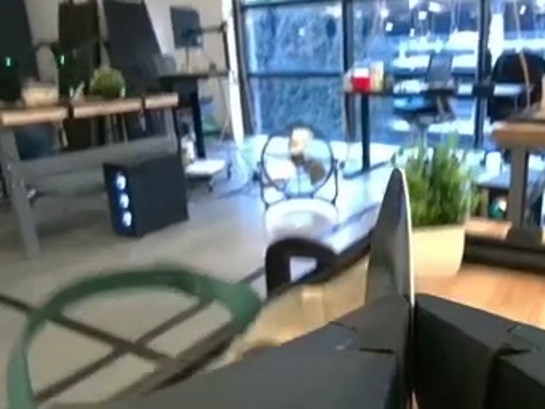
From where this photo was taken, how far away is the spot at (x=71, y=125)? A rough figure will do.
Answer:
The camera is 3.6 m from the spot at (x=71, y=125).
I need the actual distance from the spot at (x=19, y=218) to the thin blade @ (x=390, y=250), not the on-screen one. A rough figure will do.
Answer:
About 3.5 m, straight-line.
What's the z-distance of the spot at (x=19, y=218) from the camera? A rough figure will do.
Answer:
3.3 m, roughly.
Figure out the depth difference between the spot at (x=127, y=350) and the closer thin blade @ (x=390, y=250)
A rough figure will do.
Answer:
The spot at (x=127, y=350) sits 2.0 m further back.
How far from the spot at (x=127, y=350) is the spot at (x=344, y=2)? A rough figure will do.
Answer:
Looks like 3.8 m.
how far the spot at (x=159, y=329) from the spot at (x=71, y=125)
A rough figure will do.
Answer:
Just about 1.8 m.
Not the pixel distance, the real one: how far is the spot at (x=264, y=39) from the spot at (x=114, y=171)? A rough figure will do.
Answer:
The distance is about 2.6 m.
